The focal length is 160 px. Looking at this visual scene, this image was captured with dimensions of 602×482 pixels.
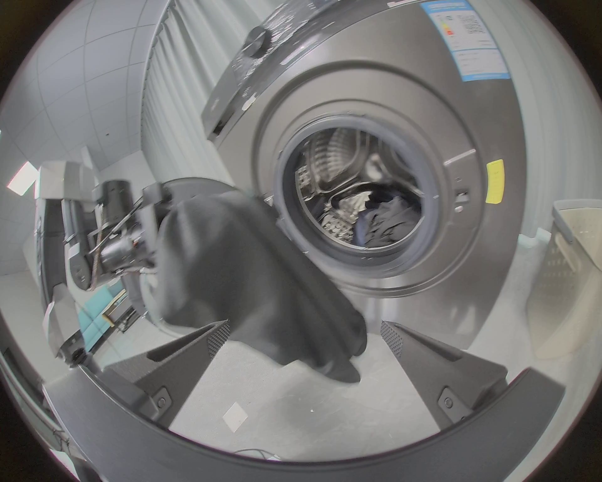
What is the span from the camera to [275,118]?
0.821ft

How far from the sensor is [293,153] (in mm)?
286

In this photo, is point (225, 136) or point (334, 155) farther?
point (334, 155)

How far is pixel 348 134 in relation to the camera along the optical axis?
443 mm

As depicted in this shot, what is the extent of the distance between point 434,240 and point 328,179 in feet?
1.507

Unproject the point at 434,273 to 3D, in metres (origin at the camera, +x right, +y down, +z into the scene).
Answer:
(0.241, 0.059, 0.241)

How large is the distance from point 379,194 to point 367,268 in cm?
29.4

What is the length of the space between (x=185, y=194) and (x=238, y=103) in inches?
8.73

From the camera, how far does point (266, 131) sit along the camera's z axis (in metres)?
0.276

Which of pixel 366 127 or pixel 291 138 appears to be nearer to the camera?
pixel 366 127

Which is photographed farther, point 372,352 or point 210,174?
point 210,174

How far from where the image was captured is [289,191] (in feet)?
1.188

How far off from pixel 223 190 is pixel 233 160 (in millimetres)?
98

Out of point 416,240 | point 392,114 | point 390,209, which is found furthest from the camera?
point 390,209

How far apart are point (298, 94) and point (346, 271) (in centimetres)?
37.2

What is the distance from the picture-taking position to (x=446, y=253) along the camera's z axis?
210mm

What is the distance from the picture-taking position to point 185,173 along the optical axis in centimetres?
163.4

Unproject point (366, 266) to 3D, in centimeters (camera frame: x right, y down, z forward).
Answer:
(14.7, 5.8, 35.3)

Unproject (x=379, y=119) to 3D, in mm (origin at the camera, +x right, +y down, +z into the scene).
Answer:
(101, -158, 169)

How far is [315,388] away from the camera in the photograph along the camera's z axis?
406mm

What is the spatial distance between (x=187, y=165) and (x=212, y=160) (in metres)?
0.597

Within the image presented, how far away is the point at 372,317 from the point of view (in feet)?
1.396

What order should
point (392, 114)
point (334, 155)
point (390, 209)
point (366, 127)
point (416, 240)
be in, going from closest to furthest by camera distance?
1. point (392, 114)
2. point (366, 127)
3. point (416, 240)
4. point (390, 209)
5. point (334, 155)
